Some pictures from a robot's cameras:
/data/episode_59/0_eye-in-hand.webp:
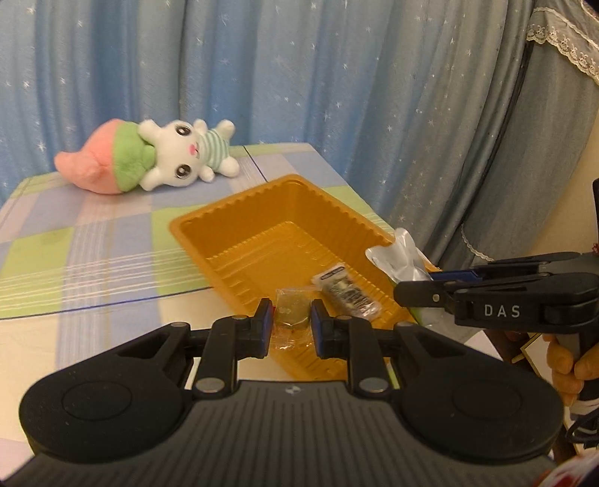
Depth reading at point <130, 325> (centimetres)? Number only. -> 27.0
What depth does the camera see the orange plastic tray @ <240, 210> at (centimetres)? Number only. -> 36.8
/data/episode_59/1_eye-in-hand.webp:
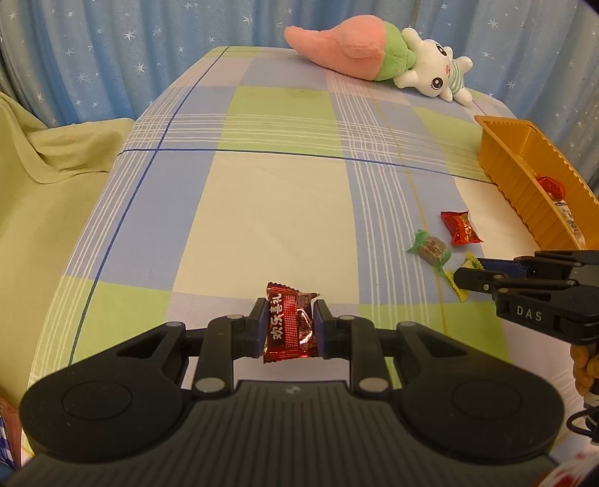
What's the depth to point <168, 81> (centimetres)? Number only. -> 67.7
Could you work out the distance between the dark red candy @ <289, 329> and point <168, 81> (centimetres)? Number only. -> 82.3
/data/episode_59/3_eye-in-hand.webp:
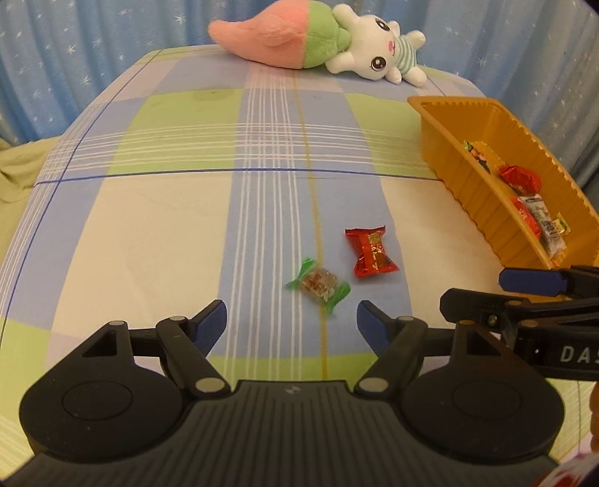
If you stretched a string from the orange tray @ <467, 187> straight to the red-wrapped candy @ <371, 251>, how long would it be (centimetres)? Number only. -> 13.1
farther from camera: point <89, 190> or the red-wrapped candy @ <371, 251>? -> point <89, 190>
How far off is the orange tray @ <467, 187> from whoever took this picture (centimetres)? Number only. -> 23.3
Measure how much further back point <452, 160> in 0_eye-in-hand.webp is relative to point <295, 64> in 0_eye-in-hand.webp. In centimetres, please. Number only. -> 42.1
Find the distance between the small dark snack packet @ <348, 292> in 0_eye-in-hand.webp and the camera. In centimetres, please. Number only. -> 31.8
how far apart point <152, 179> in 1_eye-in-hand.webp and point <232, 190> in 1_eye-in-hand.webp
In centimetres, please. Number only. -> 9.3
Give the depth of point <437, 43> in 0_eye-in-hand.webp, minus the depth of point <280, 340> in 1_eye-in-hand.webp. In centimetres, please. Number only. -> 55.0
